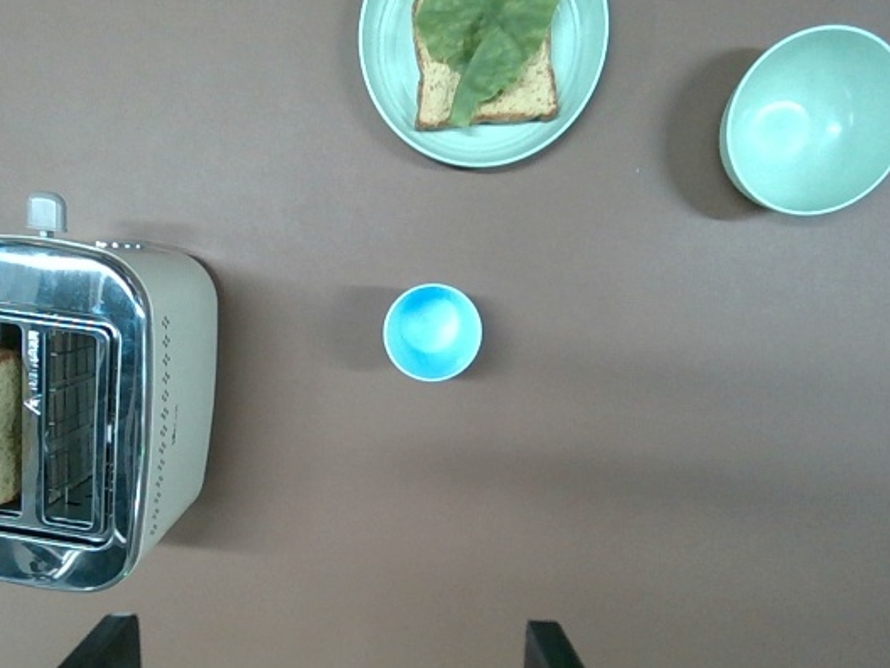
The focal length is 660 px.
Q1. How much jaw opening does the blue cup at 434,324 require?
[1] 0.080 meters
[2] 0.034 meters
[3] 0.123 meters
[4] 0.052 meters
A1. 1

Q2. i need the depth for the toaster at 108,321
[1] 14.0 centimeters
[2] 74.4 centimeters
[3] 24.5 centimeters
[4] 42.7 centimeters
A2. 4

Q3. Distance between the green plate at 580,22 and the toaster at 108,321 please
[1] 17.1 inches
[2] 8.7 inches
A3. 1

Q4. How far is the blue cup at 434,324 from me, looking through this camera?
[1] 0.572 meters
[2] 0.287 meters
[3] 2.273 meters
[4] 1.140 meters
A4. 1

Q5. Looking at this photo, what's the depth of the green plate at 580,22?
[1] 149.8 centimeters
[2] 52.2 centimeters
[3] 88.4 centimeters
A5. 2

